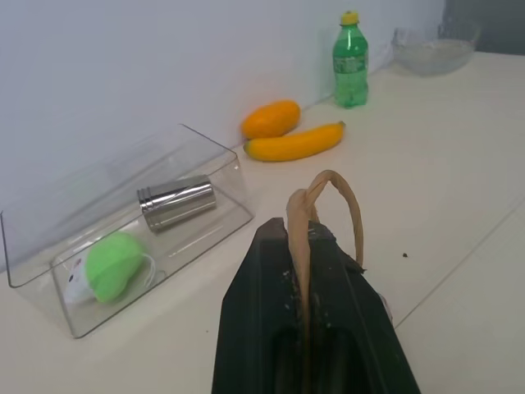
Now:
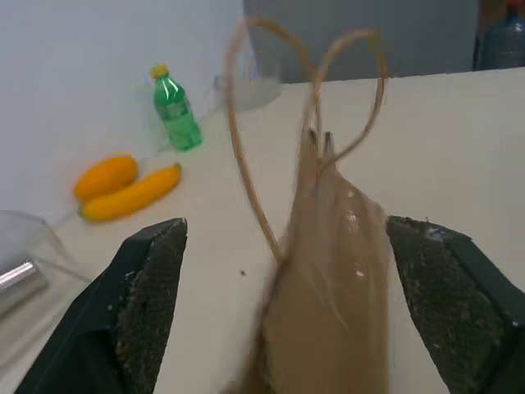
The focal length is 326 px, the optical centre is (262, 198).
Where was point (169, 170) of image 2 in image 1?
[333, 127]
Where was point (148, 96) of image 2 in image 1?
[329, 43]
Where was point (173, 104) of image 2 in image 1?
[352, 57]
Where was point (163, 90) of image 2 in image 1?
[346, 40]
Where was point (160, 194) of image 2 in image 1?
[320, 148]
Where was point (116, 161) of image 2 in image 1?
[283, 105]
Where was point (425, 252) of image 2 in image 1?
on the gripper
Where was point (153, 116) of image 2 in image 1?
[324, 64]
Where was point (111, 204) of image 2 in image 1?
[275, 147]
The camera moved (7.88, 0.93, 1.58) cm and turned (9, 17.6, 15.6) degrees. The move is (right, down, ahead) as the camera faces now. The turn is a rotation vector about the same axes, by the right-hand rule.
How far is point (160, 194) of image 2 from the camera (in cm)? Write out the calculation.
Match in image 1: (320, 148)
Lens distortion: small
With the camera's turn undone = (320, 148) rotated by (-9, -17.6, -15.6) degrees = (212, 199)
Shift in x = 212 − 160 = 52 px
Pixels from centre = 212 − 262 = -50 px
Depth = (focal length × move right − pixels from centre × move ahead) ÷ shift = (326 × 7.88 − (-50) × 1.58) ÷ 52 = (2568.88 − (-79)) ÷ 52 = 2647.88 ÷ 52 = 50.9 cm
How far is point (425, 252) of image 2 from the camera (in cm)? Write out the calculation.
Match in image 1: it moves with the camera, so can't triangulate
Estimated depth ≈ 8.1 cm
